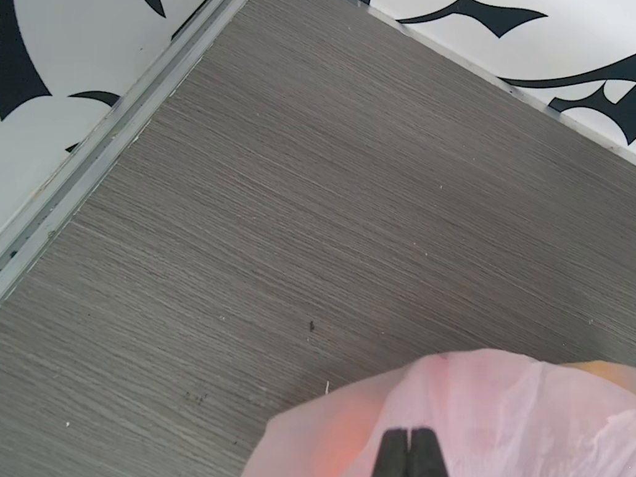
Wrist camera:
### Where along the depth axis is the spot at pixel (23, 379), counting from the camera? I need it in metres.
Looks like 0.348 m.

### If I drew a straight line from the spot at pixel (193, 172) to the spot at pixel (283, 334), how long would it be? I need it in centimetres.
approx 16.1 cm

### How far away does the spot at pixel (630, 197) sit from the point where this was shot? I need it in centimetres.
43.6 cm or so.

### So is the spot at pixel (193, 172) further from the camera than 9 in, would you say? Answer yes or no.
Yes

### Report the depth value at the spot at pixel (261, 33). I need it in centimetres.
Depth: 46.1 cm.

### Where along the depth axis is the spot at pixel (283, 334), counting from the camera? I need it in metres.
The depth is 0.366 m.

